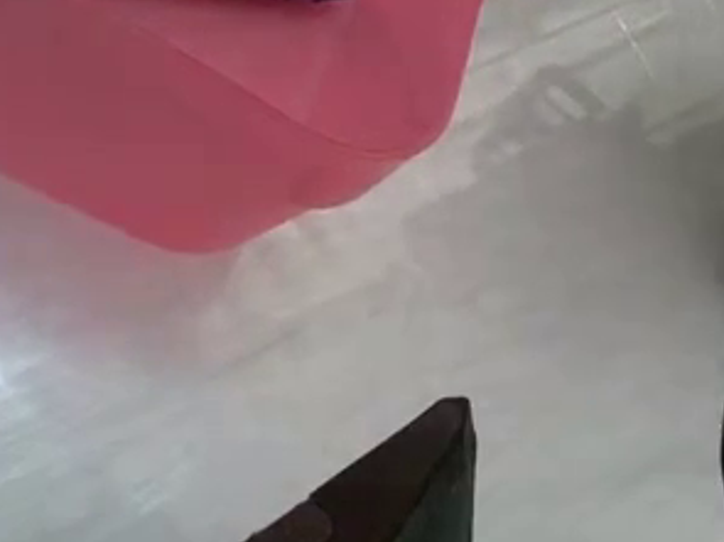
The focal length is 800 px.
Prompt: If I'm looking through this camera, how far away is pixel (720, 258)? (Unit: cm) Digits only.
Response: 25.9

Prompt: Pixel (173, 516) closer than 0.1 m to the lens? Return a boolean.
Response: False

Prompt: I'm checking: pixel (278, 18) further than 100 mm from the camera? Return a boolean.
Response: True

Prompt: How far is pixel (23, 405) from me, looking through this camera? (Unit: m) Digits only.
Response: 0.153

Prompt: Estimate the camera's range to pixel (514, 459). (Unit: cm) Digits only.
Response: 19.0

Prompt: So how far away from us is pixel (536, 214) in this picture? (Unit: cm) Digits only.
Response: 22.2

